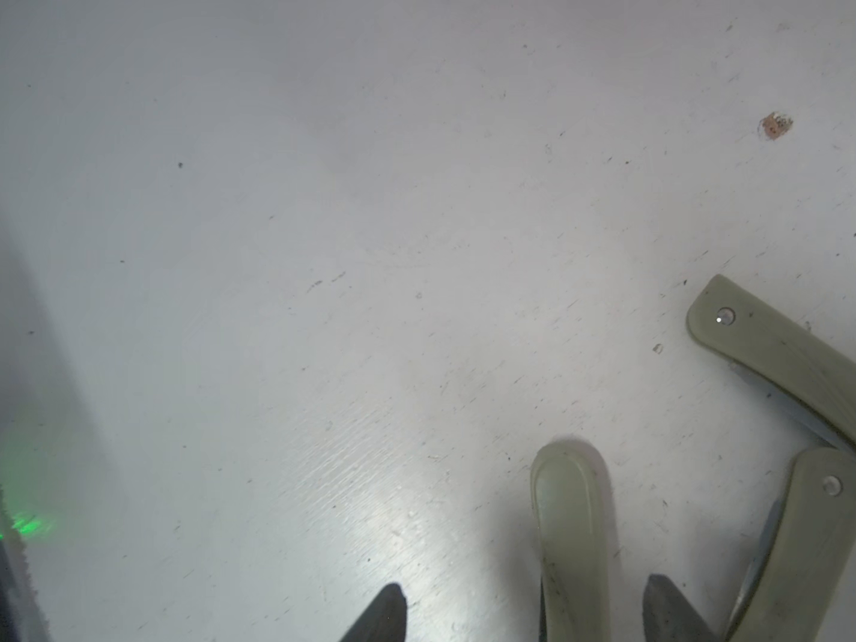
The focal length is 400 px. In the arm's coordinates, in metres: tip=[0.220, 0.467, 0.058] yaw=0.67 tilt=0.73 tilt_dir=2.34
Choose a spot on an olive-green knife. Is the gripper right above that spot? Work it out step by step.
Olive-green knife: at (570, 561)
Where the gripper would land: (509, 569)
Gap right in the picture ≈ 0.019 m
Gap up in the picture ≈ 0.003 m
Picture right, in the arm's axes = (cos(yaw), sin(yaw)) = (cos(0.67), sin(0.67)) = (0.784, 0.621)
Picture up, in the arm's axes = (-sin(yaw), cos(yaw)) = (-0.621, 0.784)
Move = gap right × picture right + gap up × picture up = 0.019 × (0.784, 0.621) + 0.003 × (-0.621, 0.784) = (0.013, 0.014) m
New position = tip + move = (0.220, 0.467) + (0.013, 0.014) = (0.233, 0.481) m
Distance to move = √(0.013² + 0.014²) = 0.019 m
Lined up (within 0.02 m)? 0.019 < 0.02, so yes
